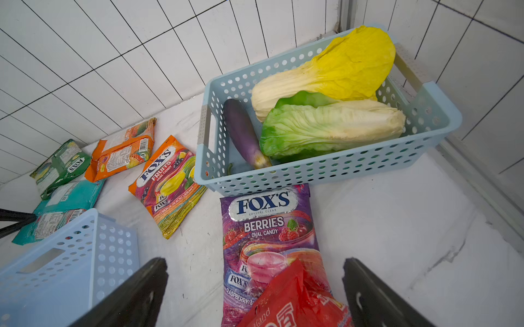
Which half of the picture (left or right) would you mask so that the part of the orange bag at (x=124, y=150) disappears? left
Would the orange bag at (x=124, y=150) sit on the right once the photo is rotated through 180 degrees? yes
